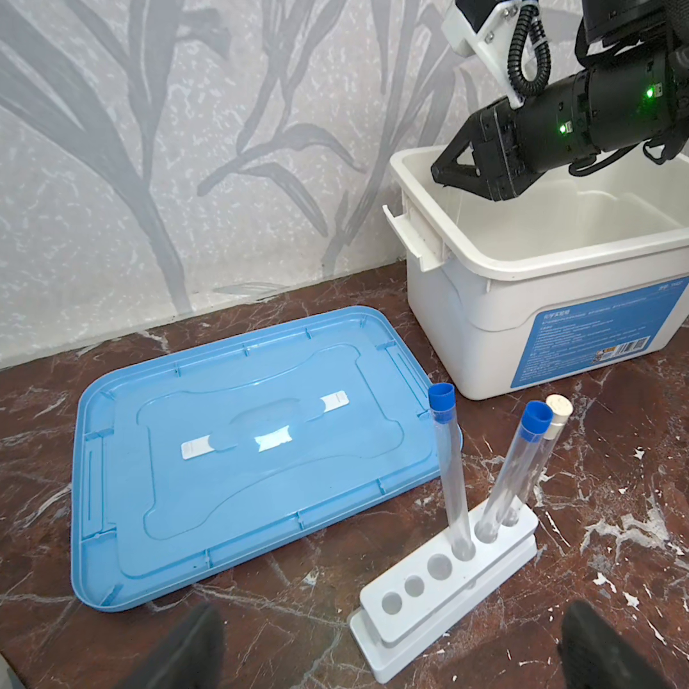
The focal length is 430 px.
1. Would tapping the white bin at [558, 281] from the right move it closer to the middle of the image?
Yes.
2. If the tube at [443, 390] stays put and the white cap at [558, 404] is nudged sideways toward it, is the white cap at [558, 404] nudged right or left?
Left.
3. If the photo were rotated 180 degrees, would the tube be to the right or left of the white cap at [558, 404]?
Right.
